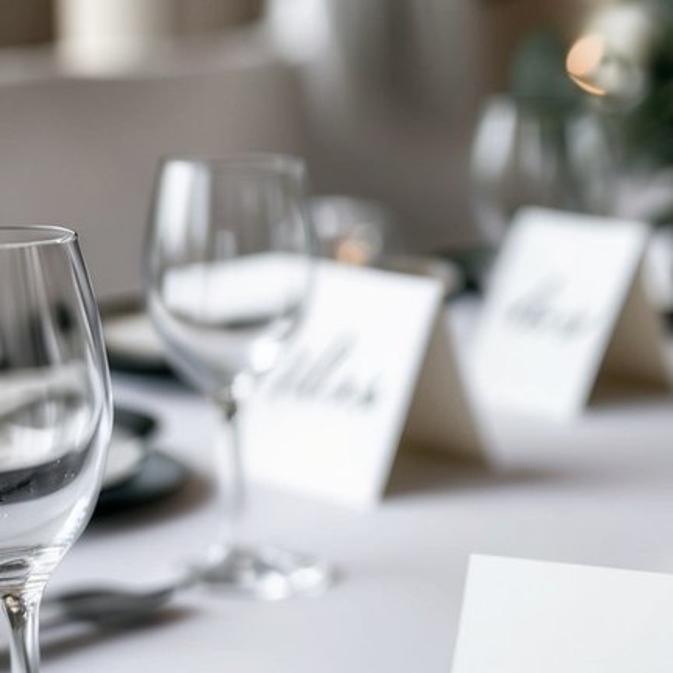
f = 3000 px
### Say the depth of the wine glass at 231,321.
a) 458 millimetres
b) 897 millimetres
b

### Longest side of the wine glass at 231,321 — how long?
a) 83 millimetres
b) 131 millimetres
b

